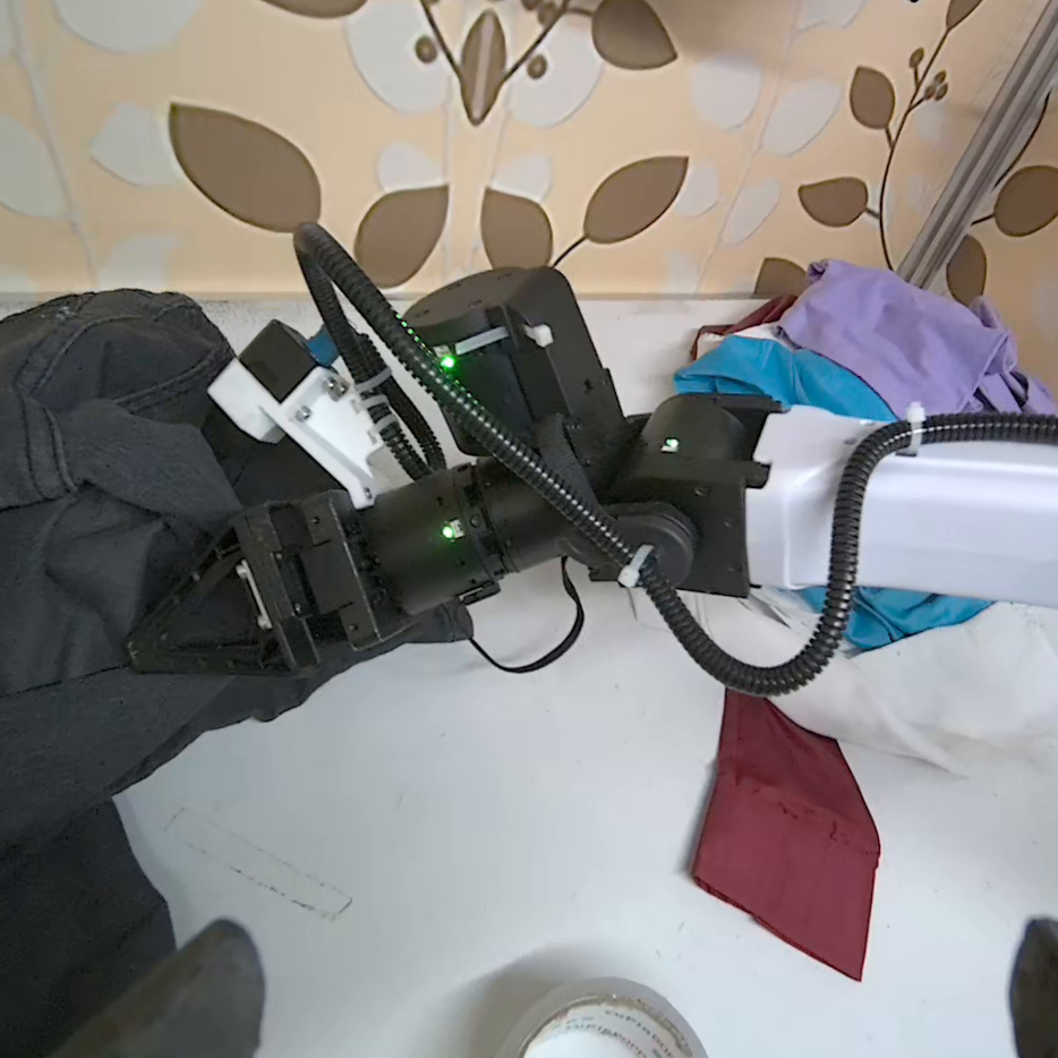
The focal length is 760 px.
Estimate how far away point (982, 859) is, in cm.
46.7
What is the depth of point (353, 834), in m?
0.365
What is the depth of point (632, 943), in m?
0.373
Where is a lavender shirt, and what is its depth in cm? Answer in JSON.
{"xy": [932, 350], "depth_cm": 66.8}
